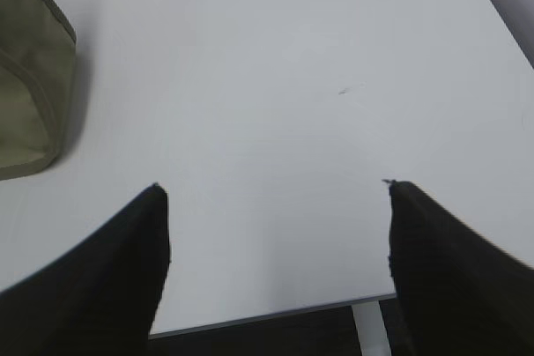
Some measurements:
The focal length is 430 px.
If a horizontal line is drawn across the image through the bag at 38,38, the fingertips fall below it.
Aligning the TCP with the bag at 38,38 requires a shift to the left.
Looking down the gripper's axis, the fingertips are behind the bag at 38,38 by 29.7cm.
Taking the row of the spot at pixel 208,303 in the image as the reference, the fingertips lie above it.
